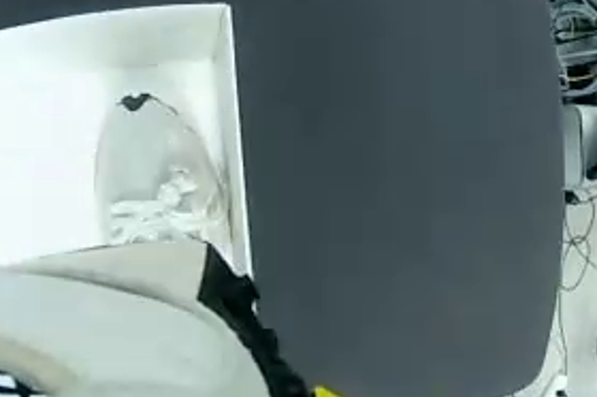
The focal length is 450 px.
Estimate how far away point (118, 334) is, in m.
0.08
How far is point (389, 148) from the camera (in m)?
0.42
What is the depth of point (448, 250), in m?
0.45
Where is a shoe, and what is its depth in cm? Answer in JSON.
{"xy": [158, 184], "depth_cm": 32.3}
